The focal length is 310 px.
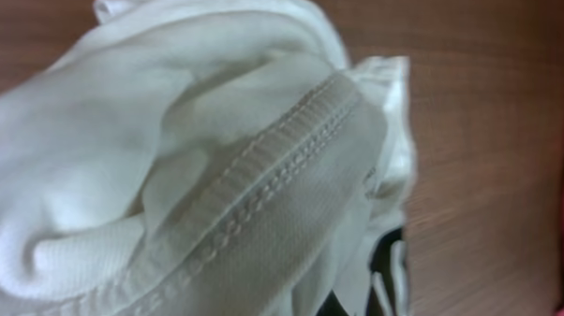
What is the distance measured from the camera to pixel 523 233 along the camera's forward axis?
35.2cm

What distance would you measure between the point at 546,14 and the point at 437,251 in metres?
0.349

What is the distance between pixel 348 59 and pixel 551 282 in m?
0.421

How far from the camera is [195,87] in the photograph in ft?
0.469

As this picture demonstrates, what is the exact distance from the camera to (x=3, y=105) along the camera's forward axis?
0.375ft

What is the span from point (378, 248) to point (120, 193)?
163 mm

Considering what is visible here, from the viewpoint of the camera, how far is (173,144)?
0.437 ft

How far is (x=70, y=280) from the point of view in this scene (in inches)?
4.56

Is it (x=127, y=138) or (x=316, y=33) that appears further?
(x=316, y=33)

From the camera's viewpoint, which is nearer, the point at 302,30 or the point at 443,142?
the point at 302,30

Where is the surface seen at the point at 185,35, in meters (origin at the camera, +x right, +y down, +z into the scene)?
(-0.045, -0.058, 0.142)

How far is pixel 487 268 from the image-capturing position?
0.312 meters

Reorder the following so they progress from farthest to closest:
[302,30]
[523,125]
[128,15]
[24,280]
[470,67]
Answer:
[523,125] > [470,67] > [302,30] > [128,15] > [24,280]

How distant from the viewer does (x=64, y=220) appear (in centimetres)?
11.9

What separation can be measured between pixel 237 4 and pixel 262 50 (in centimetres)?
2.7

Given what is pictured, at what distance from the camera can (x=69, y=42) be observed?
13.0 cm

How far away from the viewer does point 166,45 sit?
13.7 centimetres

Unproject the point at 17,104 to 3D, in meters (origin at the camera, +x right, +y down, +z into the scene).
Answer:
(-0.103, -0.021, 0.116)

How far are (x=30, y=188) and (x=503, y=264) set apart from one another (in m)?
0.412

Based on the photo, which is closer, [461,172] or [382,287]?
[382,287]

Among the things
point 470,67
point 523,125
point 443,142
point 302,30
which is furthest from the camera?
point 523,125

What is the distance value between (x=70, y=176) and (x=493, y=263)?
37.8 cm

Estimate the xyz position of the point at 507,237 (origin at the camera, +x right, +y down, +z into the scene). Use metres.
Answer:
(0.247, 0.087, 0.332)
